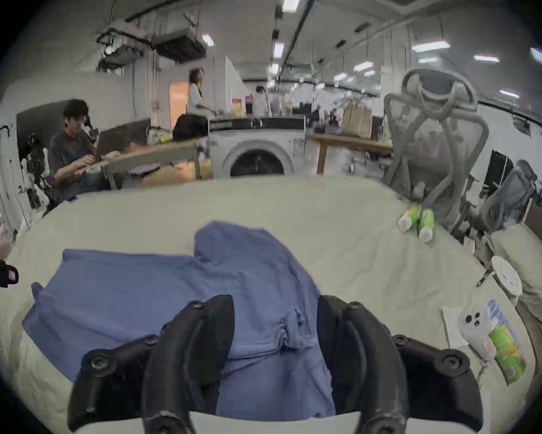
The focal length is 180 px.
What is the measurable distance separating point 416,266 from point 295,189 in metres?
0.47

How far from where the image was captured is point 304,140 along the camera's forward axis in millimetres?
1012

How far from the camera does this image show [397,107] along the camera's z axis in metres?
0.56

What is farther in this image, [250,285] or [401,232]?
[401,232]

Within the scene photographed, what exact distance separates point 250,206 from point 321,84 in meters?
8.00

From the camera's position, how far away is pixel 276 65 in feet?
18.24

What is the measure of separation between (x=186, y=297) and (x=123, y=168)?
1.07m

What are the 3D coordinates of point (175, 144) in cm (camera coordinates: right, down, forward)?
(-52.5, -39.9, 83.6)

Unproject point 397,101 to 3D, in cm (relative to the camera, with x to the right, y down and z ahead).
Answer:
(54.9, -51.0, 53.7)

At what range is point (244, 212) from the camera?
0.50 meters

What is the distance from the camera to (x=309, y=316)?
218 mm

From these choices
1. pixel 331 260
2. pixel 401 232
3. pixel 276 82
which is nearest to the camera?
pixel 331 260

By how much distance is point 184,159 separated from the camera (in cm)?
101.9

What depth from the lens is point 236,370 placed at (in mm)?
157

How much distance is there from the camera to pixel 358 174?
294.5 cm

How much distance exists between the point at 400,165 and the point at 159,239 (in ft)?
3.37

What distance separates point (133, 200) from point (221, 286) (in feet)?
2.04

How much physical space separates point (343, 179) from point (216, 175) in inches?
30.37

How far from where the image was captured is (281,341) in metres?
0.19

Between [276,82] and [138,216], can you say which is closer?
[138,216]

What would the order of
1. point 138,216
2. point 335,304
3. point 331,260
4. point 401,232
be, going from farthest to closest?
1. point 138,216
2. point 401,232
3. point 331,260
4. point 335,304

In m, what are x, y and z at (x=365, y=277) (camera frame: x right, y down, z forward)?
(0.171, 0.109, 0.282)

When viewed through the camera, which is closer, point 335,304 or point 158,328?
point 335,304
